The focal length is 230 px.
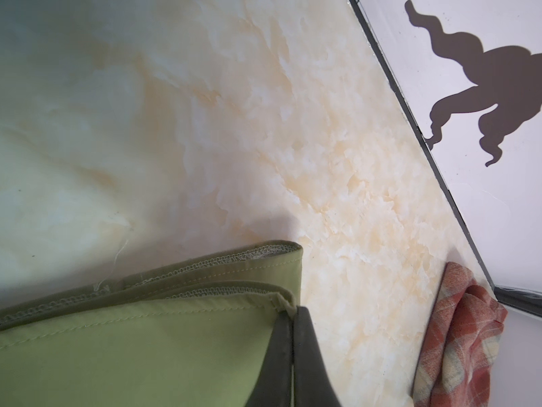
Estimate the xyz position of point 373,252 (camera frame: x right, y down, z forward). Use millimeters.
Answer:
(117, 51, 250)

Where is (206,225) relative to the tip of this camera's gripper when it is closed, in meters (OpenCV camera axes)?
(-0.049, -0.035, 0.056)

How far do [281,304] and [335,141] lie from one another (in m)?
0.154

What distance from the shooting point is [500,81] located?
22.7 centimetres

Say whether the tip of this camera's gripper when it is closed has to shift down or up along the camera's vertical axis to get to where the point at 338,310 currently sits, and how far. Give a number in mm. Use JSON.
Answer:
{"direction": "down", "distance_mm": 53}

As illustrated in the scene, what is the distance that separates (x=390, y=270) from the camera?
27.2 cm

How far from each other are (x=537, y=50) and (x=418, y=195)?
6.72 inches

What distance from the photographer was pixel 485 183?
1.128ft

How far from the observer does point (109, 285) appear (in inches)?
5.06

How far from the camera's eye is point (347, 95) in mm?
209

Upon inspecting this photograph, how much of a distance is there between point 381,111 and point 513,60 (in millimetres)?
134

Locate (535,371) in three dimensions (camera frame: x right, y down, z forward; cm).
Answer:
(62.8, 37.4, 50.1)

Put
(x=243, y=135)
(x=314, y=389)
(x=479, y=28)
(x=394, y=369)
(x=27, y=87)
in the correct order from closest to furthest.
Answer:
(x=314, y=389) < (x=27, y=87) < (x=243, y=135) < (x=479, y=28) < (x=394, y=369)

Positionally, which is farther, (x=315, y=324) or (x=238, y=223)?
(x=315, y=324)

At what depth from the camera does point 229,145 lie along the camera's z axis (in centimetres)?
15.5

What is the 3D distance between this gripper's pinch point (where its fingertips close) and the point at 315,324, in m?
0.134

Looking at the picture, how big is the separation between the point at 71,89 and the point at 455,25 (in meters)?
0.317

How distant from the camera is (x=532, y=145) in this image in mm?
261

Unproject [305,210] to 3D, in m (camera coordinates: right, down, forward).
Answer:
(0.030, 0.006, 0.194)

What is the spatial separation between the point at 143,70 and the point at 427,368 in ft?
1.503

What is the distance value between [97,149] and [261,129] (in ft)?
0.316

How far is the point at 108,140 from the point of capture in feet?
0.404

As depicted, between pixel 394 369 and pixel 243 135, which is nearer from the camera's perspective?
pixel 243 135

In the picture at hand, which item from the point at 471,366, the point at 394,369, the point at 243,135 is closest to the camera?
the point at 243,135

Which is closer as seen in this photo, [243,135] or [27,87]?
[27,87]

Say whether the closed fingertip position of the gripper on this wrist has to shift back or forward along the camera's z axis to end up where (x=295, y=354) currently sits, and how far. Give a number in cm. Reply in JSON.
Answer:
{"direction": "back", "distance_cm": 2.6}

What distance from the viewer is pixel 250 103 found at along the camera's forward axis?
0.160 meters
